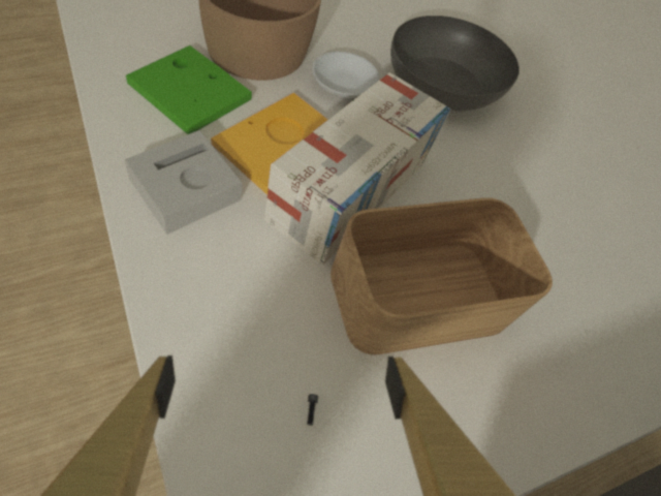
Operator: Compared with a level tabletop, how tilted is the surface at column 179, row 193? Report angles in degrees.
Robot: about 0 degrees
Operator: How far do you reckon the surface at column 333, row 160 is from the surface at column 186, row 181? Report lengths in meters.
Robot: about 0.159m
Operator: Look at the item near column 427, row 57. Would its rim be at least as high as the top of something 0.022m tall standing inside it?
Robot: yes
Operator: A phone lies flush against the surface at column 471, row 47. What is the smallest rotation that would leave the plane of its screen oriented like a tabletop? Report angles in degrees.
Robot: about 57 degrees
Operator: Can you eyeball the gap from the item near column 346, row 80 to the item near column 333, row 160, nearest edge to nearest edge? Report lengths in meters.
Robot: about 0.046m
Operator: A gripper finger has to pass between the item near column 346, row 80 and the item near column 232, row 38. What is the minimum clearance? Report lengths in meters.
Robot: about 0.017m
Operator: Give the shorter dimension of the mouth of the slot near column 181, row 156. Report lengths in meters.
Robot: about 0.012m
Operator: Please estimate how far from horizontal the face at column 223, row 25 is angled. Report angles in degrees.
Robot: about 87 degrees
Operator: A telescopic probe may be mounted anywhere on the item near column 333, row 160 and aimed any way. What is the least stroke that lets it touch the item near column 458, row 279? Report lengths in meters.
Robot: about 0.007m
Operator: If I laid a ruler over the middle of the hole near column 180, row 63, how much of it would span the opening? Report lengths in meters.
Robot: about 0.022m
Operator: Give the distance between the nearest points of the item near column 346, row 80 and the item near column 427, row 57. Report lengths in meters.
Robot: about 0.020m
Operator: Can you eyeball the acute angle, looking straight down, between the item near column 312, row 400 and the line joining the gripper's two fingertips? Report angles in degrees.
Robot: about 81 degrees
